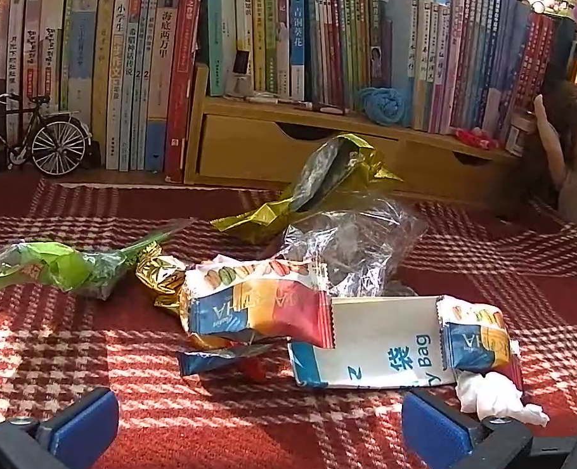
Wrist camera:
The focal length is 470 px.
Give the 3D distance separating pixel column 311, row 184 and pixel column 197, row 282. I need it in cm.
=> 12.3
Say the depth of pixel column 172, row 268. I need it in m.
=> 0.305
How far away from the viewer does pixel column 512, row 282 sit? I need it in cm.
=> 44.0
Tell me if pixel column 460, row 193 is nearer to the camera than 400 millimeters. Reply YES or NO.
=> NO
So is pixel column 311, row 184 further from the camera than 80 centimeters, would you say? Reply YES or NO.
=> NO
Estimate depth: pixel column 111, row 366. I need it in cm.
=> 24.0
